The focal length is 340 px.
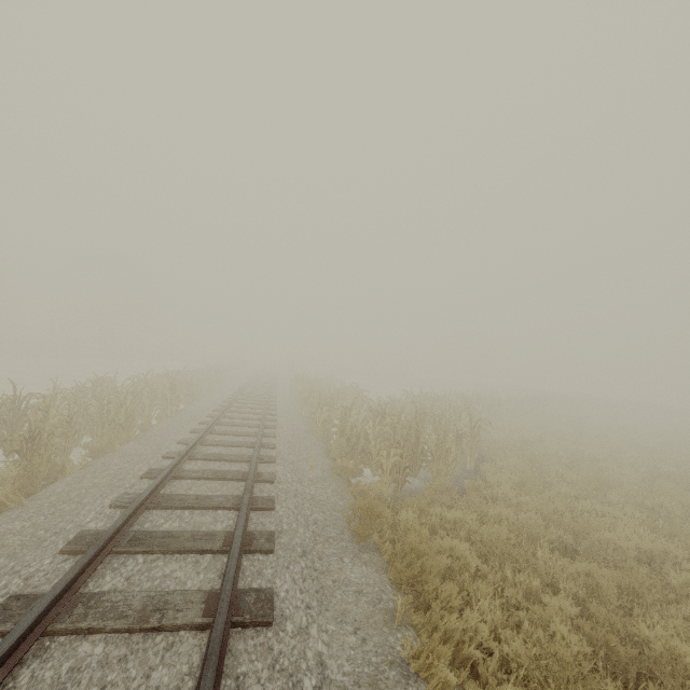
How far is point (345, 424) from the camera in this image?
10.8 metres

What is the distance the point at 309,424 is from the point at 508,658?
1089cm

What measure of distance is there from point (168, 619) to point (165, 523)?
6.63 feet

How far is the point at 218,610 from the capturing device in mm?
3160

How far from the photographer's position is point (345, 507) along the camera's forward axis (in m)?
6.61

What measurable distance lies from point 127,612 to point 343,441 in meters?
7.44

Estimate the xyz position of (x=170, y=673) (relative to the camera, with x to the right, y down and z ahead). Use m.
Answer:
(-1.39, 2.63, 2.76)

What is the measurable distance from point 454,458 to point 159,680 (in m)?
8.72

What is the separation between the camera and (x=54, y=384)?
36.7ft

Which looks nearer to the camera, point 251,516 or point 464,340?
point 251,516

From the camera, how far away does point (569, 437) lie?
18.4 meters

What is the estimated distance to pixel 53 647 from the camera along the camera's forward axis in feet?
9.46

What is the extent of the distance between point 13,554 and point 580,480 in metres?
12.5

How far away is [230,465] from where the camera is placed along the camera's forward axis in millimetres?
7738

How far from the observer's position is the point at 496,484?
900cm

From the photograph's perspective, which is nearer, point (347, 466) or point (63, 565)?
point (63, 565)

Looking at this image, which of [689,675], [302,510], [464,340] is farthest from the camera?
[464,340]

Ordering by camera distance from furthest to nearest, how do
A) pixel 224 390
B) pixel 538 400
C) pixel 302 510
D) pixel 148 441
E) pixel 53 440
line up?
pixel 538 400 > pixel 224 390 > pixel 148 441 > pixel 53 440 > pixel 302 510

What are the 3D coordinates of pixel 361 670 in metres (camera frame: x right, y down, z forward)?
(0.15, 2.96, 3.14)

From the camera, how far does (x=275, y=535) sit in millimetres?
4992

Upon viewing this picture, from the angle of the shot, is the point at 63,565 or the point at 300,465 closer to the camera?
the point at 63,565
